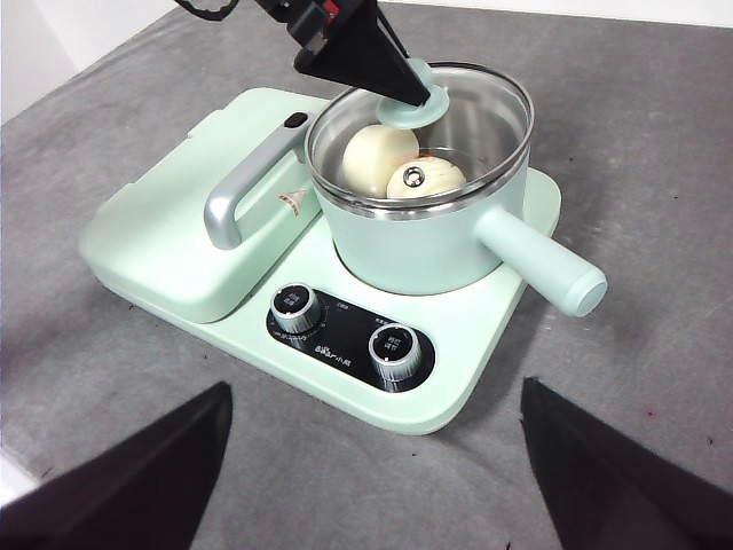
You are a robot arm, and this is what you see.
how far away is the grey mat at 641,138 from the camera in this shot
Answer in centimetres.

Estimated at 52.5 centimeters.

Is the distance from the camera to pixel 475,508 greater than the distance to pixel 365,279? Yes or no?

No

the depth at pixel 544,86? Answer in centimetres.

Close to 61.2 centimeters.

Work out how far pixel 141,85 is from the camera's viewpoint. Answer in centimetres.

I'd estimate 79.3 centimeters.

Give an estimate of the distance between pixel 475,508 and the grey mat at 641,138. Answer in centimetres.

Around 40.3 centimeters.

